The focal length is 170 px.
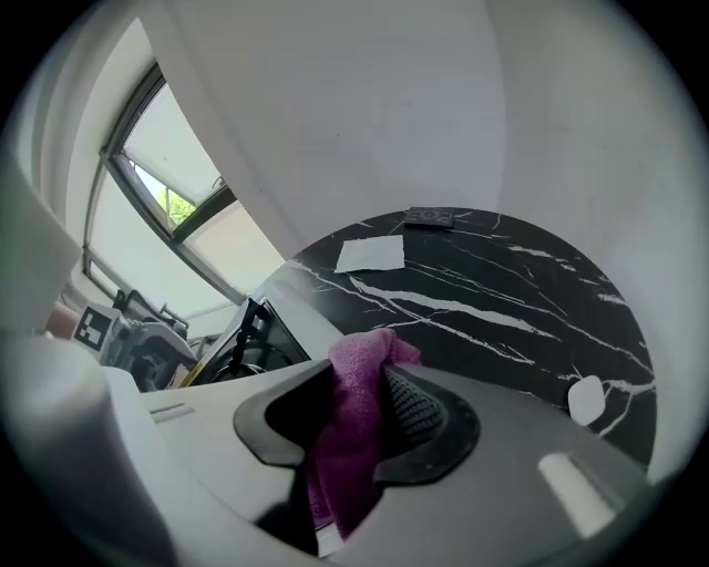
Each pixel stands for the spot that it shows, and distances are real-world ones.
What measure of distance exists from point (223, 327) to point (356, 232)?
1.664 m

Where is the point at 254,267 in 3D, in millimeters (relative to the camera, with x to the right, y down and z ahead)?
(-813, -91, 1188)

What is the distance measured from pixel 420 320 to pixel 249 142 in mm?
646

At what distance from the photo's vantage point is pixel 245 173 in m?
0.436

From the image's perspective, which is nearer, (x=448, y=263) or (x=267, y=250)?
(x=448, y=263)

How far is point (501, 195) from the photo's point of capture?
57.1 centimetres

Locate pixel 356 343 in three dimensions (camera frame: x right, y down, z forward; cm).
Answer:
(-0.1, 4.0, 10.0)

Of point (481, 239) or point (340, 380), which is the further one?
point (481, 239)

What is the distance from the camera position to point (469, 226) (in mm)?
280

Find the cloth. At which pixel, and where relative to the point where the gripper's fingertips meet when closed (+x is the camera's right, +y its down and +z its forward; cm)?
(352,372), offset (0.4, 0.2, -1.7)

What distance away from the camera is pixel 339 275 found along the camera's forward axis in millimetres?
299

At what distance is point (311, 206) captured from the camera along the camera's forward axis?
56.4 cm

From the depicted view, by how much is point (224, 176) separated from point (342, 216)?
1.480 feet

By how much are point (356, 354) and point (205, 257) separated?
1.540 metres

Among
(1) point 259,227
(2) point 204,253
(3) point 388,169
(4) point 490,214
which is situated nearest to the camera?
(4) point 490,214

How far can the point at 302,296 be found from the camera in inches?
11.50

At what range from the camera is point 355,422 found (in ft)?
0.252

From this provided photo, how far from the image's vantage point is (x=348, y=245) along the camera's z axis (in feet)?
1.139
